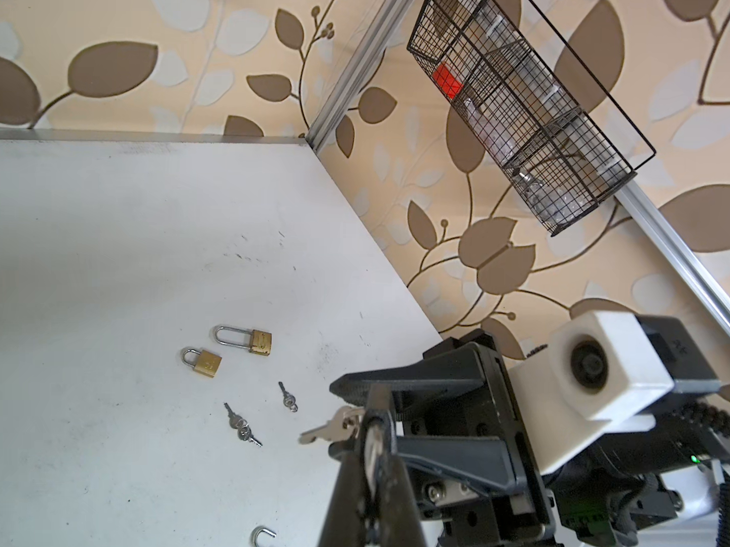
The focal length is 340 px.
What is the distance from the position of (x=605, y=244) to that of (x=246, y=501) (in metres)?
0.646

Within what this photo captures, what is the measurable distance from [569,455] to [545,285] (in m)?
0.559

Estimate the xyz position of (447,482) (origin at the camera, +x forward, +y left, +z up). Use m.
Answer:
(0.167, -0.042, -0.099)

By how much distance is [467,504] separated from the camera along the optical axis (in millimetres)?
168

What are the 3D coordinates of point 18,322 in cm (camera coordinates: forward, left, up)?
(33.4, 33.2, -4.5)

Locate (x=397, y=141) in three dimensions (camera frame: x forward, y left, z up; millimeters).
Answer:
(752, -74, 273)

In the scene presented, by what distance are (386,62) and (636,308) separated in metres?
0.653

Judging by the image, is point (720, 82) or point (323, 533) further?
point (720, 82)

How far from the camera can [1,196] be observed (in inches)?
15.03

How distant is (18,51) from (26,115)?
79mm

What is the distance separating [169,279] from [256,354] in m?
0.142

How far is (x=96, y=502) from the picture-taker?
0.299m

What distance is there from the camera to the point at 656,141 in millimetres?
503

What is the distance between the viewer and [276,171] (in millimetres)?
683

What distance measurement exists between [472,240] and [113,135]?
0.641 m

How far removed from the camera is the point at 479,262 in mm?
712

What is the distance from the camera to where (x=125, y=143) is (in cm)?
51.2

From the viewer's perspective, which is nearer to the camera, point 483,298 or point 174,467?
point 174,467

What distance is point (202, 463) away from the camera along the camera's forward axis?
1.173ft

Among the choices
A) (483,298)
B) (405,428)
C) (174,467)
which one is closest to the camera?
(405,428)

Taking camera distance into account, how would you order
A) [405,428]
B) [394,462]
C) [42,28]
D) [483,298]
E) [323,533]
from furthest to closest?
[483,298]
[42,28]
[405,428]
[394,462]
[323,533]

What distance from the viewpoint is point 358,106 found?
0.787 meters

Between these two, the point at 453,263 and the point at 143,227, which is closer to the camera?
the point at 143,227
